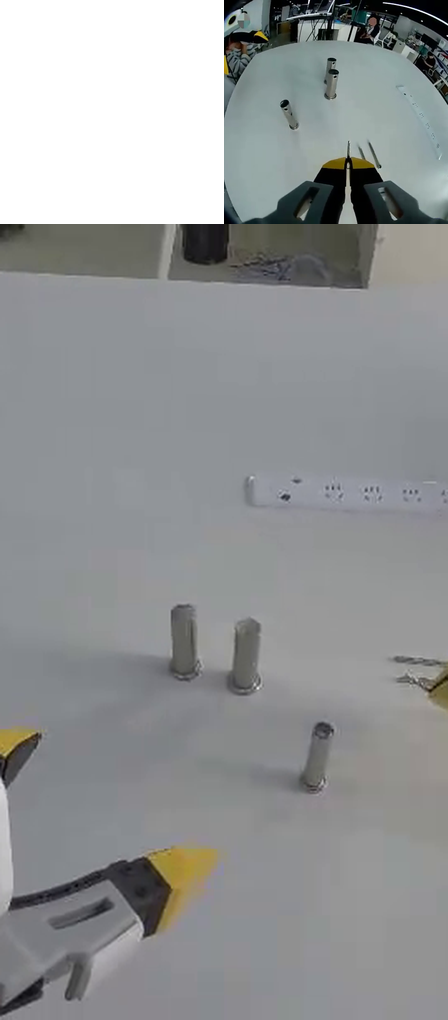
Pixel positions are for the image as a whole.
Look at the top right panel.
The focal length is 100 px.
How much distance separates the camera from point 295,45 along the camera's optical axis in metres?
0.40

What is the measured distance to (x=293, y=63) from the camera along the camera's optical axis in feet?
0.94

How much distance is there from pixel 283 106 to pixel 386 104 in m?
0.23

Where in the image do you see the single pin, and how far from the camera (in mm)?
(289, 114), 130 mm

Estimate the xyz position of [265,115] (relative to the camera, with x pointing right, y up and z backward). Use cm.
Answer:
(-15.2, -0.5, -17.2)

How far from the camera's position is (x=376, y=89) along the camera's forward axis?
0.26 metres

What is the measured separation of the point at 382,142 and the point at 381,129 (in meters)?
0.03

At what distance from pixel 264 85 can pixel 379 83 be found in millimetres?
349

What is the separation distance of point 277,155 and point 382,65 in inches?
19.33

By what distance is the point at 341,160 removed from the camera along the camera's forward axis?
10.2 cm

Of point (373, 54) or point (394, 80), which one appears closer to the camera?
point (394, 80)

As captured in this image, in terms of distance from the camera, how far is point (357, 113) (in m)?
0.20

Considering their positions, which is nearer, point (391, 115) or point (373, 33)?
point (391, 115)

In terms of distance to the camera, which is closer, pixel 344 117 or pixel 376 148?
pixel 376 148

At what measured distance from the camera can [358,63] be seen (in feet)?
1.11

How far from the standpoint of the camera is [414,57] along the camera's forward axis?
228.0 centimetres

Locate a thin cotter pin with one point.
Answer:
[348,149]

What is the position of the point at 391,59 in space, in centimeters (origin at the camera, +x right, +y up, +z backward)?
(33.2, 32.8, -47.4)

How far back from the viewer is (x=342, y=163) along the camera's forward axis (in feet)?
0.30
